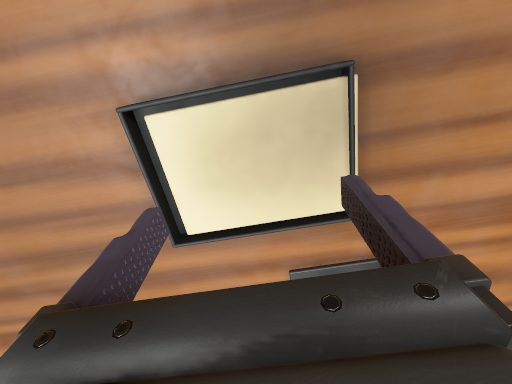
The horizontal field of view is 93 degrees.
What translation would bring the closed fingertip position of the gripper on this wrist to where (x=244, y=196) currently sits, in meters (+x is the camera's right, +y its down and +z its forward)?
(-0.007, -0.004, 0.069)

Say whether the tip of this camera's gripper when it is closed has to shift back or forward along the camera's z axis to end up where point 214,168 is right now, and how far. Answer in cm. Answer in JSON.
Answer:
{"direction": "forward", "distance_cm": 5.7}

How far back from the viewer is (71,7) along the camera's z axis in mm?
178

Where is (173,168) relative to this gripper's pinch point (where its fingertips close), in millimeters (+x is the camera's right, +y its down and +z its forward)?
(-67, -29, 57)

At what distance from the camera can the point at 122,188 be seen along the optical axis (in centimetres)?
24.2

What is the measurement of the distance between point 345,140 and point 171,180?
0.496 ft

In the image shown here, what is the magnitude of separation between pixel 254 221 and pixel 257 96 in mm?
111

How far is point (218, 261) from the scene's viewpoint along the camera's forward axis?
11.13 inches

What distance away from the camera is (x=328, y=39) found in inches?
7.37

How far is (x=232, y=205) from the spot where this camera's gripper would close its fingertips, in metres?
0.075

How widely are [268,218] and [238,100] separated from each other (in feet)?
0.355

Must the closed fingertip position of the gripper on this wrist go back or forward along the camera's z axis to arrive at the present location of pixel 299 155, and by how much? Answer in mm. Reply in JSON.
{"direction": "forward", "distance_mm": 52}

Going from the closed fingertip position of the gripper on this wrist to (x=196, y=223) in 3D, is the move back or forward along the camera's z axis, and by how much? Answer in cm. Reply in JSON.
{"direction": "forward", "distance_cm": 8.1}

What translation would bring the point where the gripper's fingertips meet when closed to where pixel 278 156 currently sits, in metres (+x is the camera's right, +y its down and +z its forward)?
(0.022, -0.038, 0.052)

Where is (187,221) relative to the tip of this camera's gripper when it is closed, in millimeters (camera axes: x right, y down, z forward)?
(-62, 20, 80)

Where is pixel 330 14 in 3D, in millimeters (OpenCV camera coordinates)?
(55, -131, 180)

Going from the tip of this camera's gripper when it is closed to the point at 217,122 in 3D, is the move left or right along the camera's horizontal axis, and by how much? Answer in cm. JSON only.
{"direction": "left", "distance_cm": 2.7}

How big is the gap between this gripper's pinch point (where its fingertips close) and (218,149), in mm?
72

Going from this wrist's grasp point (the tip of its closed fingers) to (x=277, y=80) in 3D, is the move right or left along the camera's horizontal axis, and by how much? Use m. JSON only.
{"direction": "right", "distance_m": 0.019}

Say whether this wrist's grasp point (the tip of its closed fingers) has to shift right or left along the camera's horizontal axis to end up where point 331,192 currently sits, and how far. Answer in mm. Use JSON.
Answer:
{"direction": "right", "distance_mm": 71}
